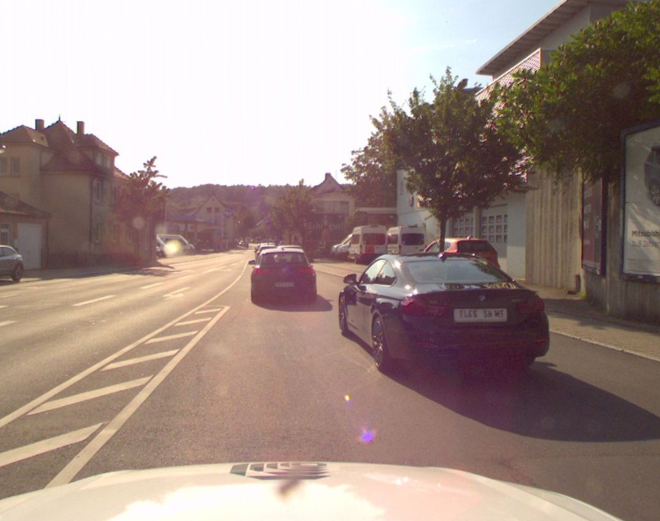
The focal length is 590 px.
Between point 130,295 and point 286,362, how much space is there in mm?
11840

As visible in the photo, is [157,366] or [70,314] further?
[70,314]

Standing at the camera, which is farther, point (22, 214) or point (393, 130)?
point (22, 214)

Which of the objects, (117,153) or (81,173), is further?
(117,153)

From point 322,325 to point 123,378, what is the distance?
5056mm

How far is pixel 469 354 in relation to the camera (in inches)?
238

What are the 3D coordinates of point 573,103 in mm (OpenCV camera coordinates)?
(4178, -2724, 10774)

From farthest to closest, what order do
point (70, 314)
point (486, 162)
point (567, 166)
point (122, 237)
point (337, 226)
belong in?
point (337, 226), point (122, 237), point (486, 162), point (567, 166), point (70, 314)

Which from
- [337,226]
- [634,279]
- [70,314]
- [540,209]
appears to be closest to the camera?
[634,279]

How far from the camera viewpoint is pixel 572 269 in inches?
772

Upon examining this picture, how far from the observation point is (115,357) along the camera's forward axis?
26.0ft

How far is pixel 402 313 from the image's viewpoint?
6142 millimetres

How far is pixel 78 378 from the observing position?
21.5ft

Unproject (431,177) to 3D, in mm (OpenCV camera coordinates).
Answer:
(3012, -2551, 18624)

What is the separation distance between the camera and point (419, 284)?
613 centimetres

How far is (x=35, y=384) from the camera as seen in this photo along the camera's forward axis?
20.5 feet

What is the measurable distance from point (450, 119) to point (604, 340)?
10327 mm

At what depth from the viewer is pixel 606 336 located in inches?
379

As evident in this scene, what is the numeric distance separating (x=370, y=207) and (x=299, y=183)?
720 centimetres

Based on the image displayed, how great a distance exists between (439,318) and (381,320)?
4.15 ft

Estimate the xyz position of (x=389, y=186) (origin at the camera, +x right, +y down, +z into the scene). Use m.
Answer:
(5.28, -7.04, 56.68)

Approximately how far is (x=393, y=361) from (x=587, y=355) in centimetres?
326

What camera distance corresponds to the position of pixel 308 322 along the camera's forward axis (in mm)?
11757
